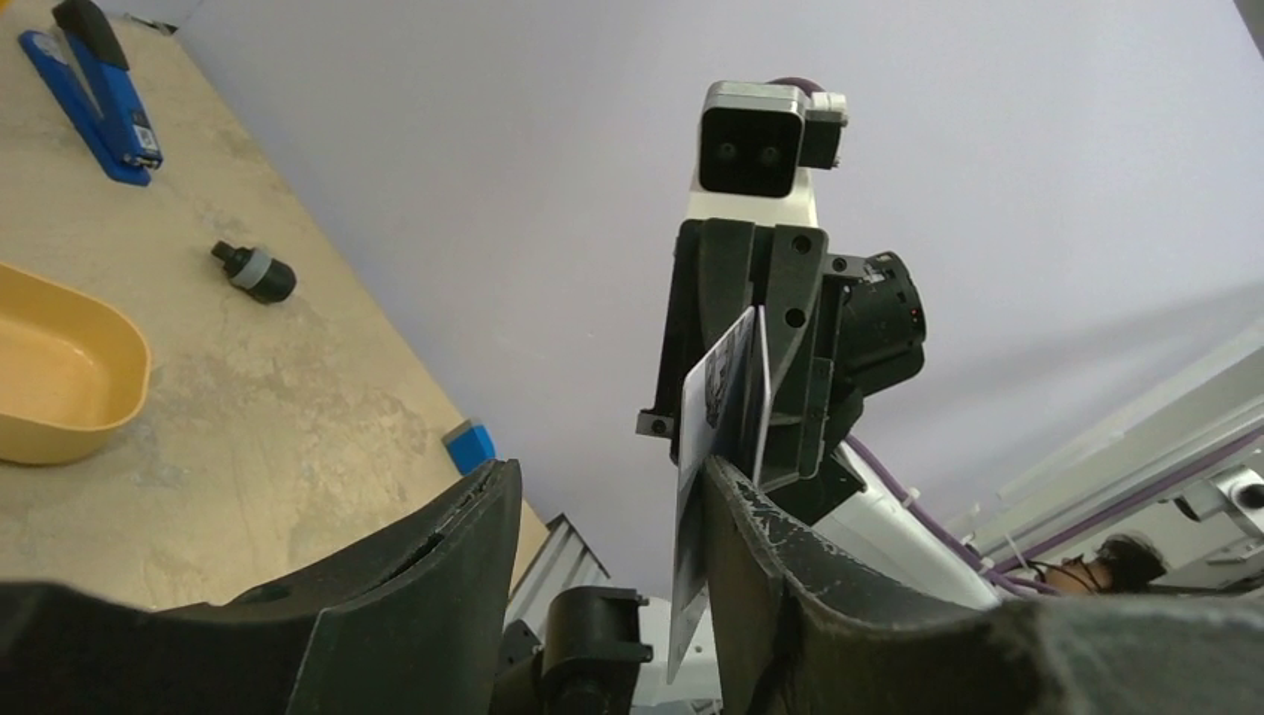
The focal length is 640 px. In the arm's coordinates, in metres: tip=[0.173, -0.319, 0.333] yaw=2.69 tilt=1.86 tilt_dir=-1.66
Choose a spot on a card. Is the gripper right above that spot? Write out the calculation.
Card: pixel (720, 434)
Where the gripper would land: below the image
Offset right in the image ≈ 0.014 m
Offset up in the image ≈ 0.009 m
Image right, in the arm's axes = (cos(yaw), sin(yaw)) = (cos(2.69), sin(2.69)) = (-0.900, 0.436)
Image up, in the arm's axes = (-sin(yaw), cos(yaw)) = (-0.436, -0.900)
Move = offset right * image right + offset up * image up = 0.014 * (-0.900, 0.436) + 0.009 * (-0.436, -0.900) = (-0.017, -0.002) m
Target = tip + move = (0.173, -0.319) + (-0.017, -0.002) = (0.156, -0.321) m
Distance to move = sqrt((-0.017)^2 + (-0.002)^2) = 0.017 m
Lined up (within 0.02 m)? 0.017 < 0.02, so yes
